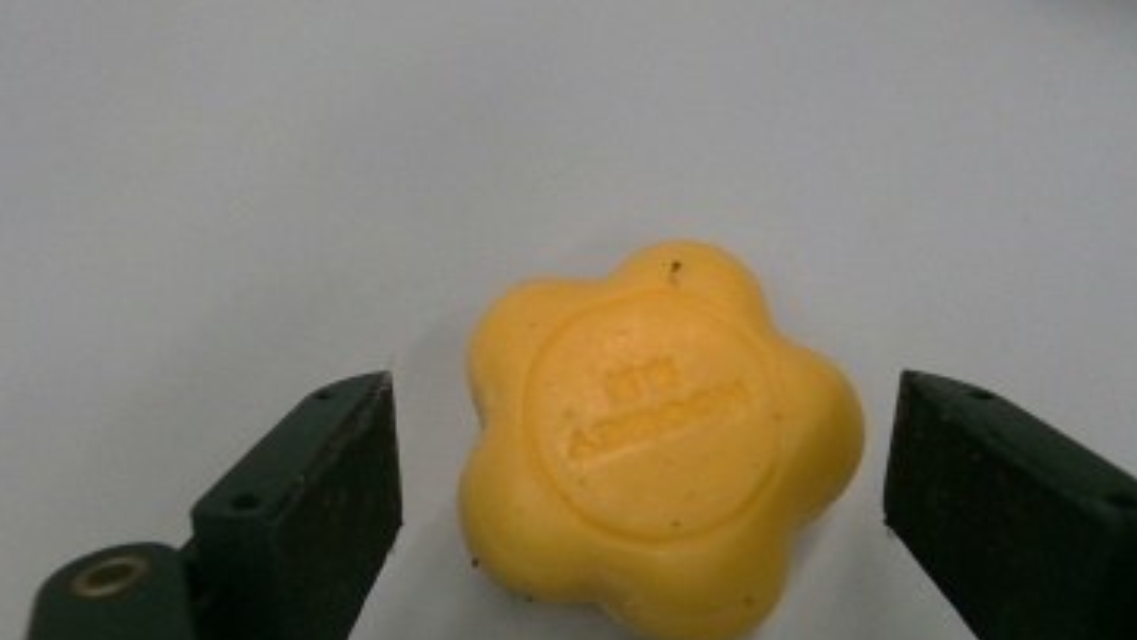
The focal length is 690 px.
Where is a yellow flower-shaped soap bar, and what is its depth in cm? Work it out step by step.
Location: (669, 448)
Edge pixels: (470, 369), (835, 495)
Apparent size = √((835 - 470)² + (495 - 369)²) = 386 px
True size ≈ 6.1 cm
Depth = focal length · true size / apparent size = 690 · 6.1 / 386 = 10.9 cm
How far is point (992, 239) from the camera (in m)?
0.149
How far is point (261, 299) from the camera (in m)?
0.150
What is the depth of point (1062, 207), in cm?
15.2
